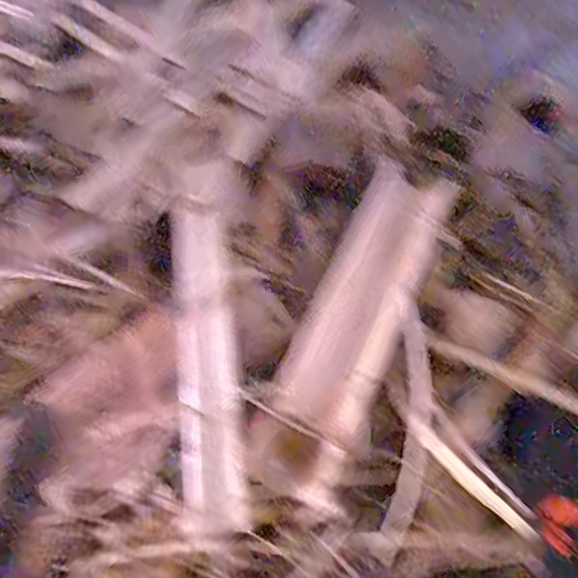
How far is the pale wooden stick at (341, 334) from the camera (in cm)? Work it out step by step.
Endpoints: (402, 169), (278, 491)
Actual size ≈ 33.8 cm
Size in pixels = √((402 − 278)² + (491 − 169)²) = 345 px
Focal length ≈ 560 px
Depth = focal length × actual size / size in pixels = 560 × 33.8 / 345 = 54.9 cm
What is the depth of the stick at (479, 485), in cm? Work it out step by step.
Endpoints: (406, 418), (531, 540)
Actual size ≈ 15.1 cm
Size in pixels = √((531 − 406)² + (540 − 418)²) = 175 px
Depth = focal length × actual size / size in pixels = 560 × 15.1 / 175 = 48.3 cm
